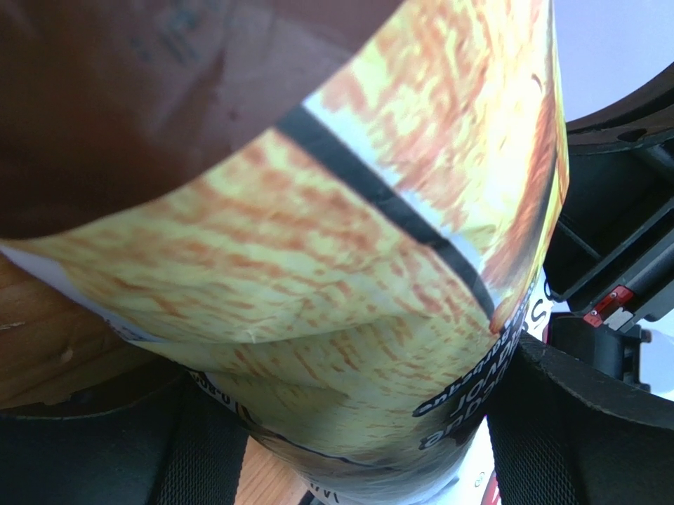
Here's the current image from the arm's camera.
Query: Depth estimate for the spot at (438, 338), please. Report lengths in cm.
Result: 7.2 cm.
Query: Depth estimate for the spot at (234, 346), please. Report lengths in cm.
Result: 7.1 cm.
Query: Depth estimate for the spot at (129, 378), please. Report lengths in cm.
Result: 8.9 cm.
Query: Depth estimate for the spot at (671, 283), please. Report lengths in cm.
Result: 14.9 cm.
Query: Depth estimate for the spot at (625, 174), please. Report lengths in cm.
Result: 15.1 cm.
Query: Depth estimate for the spot at (599, 113), please. Report lengths in cm.
Result: 18.2 cm.
Query: Q: distance between the spot at (475, 256) and the spot at (234, 346)? Report lengths in cm.
Result: 3.9 cm.
